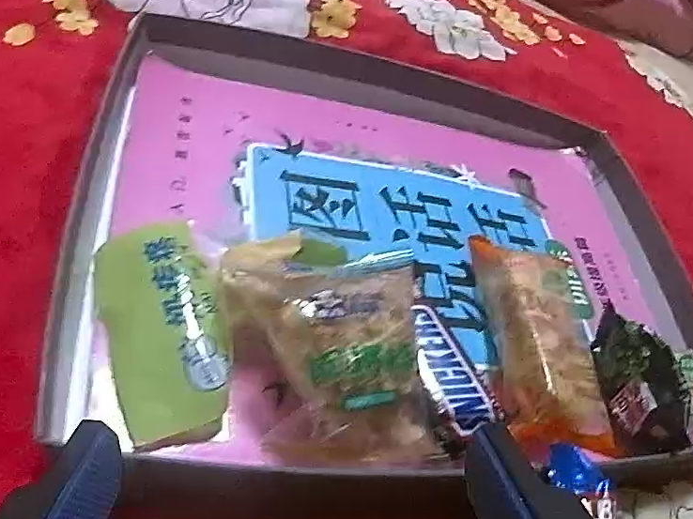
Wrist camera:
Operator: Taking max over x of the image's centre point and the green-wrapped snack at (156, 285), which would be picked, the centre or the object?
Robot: the centre
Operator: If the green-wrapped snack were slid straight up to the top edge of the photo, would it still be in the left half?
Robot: yes
